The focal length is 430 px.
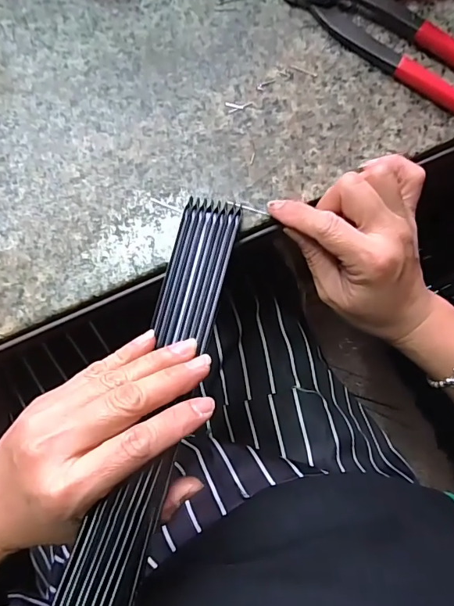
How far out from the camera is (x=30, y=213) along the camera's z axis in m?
0.30

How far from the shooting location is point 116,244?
11.62 inches

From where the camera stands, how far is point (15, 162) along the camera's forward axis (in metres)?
0.30

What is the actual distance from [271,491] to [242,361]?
0.436 feet

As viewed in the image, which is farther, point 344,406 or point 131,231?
point 344,406

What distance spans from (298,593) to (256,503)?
10.9 centimetres

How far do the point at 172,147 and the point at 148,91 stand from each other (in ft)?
0.13

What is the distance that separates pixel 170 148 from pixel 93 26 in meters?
0.09

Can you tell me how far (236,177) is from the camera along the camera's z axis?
0.30 metres

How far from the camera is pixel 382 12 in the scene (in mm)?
299

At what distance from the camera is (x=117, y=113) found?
30.3 centimetres

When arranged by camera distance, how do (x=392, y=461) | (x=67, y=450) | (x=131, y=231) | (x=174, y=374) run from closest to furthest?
(x=67, y=450) < (x=174, y=374) < (x=131, y=231) < (x=392, y=461)

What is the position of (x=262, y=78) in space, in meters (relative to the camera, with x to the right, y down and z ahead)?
(0.025, -0.146, 0.304)

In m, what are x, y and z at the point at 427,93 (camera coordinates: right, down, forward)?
(0.133, -0.137, 0.298)

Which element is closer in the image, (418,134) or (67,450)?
(67,450)

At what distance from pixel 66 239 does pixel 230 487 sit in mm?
229

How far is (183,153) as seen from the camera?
0.30 metres

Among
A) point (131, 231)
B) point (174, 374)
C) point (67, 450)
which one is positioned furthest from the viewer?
point (131, 231)

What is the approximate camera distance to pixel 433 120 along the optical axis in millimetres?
299

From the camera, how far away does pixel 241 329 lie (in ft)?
1.38

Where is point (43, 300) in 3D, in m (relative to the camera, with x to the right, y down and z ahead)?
(-0.119, 0.000, 0.292)

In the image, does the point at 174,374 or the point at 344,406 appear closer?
the point at 174,374

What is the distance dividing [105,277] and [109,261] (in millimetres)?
11
